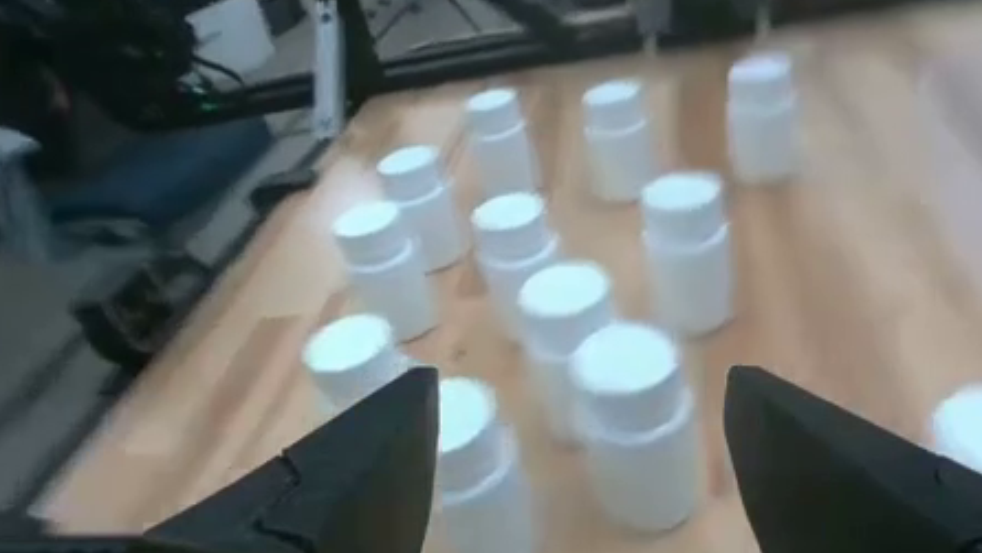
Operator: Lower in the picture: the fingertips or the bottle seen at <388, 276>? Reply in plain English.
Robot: The fingertips are lower in the picture.
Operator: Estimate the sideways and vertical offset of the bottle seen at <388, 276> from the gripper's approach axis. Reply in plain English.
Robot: To center the bottle seen at <388, 276> on the tool axis, the gripper moves 0.077m to the left and 0.078m down.
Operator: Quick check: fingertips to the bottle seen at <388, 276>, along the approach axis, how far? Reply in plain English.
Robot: The along-axis distance from the fingertips to the bottle seen at <388, 276> works out to 0.252m.
